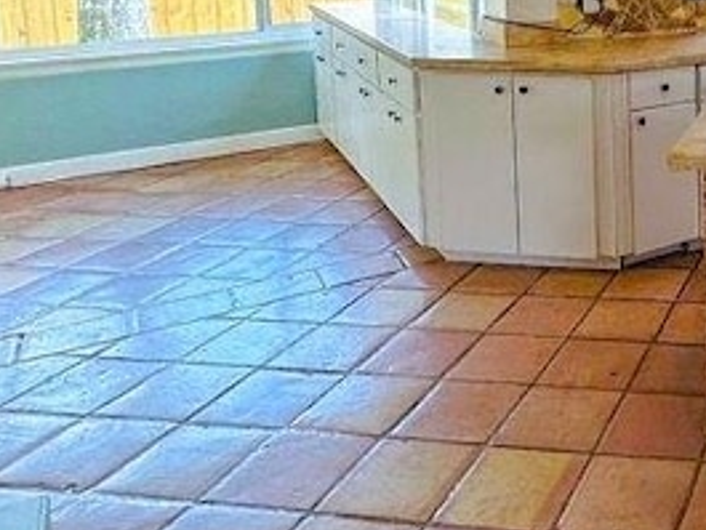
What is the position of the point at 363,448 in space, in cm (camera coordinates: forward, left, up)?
(308, -4, -49)

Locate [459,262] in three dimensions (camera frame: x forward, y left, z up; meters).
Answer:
(4.67, -0.44, 0.01)

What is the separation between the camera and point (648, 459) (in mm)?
2871

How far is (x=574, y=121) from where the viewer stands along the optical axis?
4265 mm

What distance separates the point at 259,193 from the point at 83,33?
1.58m

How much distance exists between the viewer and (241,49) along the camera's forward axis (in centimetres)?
710

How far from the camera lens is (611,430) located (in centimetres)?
306

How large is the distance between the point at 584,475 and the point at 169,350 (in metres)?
1.64

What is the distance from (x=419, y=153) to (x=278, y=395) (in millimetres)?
1502

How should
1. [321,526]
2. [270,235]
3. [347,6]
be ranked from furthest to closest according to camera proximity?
[347,6], [270,235], [321,526]

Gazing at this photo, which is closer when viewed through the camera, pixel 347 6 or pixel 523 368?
pixel 523 368

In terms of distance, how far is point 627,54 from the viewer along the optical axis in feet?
14.5

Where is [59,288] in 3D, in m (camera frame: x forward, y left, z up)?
(4.72, 1.15, -0.09)

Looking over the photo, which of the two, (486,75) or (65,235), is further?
(65,235)

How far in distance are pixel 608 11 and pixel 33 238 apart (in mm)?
2879

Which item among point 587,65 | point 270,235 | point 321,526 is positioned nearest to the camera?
point 321,526

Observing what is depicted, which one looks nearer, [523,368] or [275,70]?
[523,368]

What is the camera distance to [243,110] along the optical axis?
7204 mm

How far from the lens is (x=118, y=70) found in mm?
6786

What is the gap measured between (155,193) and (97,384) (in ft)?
9.02

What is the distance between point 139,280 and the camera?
4.75 metres

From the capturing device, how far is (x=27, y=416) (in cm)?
348

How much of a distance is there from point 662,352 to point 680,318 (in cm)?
34
